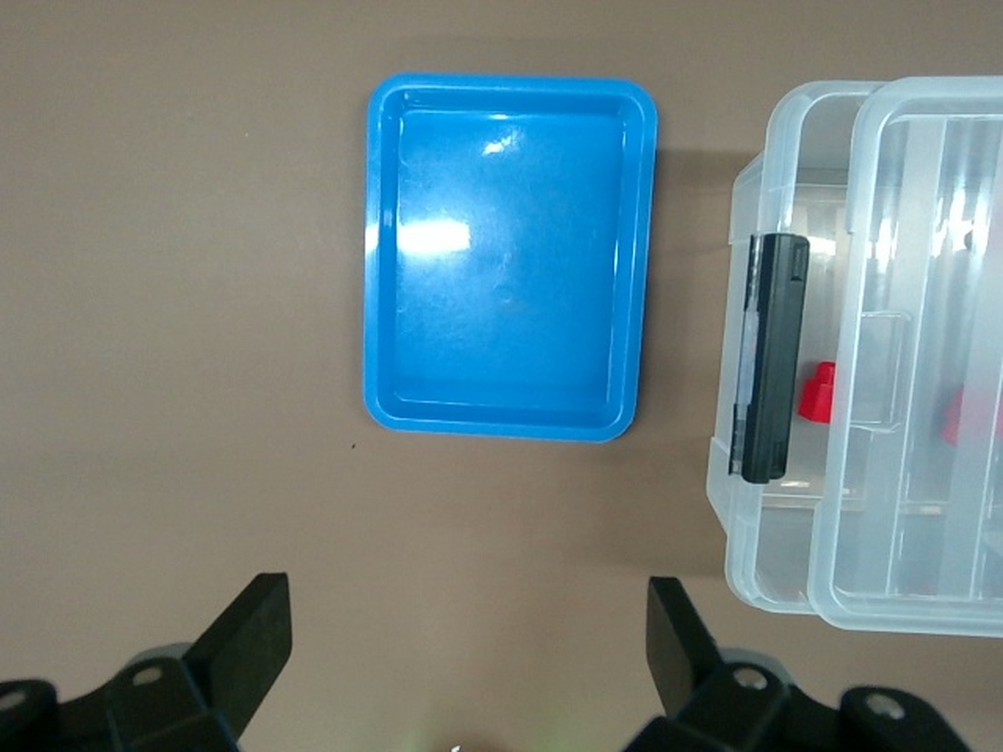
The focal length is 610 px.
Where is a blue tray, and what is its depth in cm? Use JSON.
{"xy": [510, 187], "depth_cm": 58.5}
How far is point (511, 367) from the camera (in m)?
0.612
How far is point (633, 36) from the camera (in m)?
0.558
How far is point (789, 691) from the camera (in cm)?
10.2
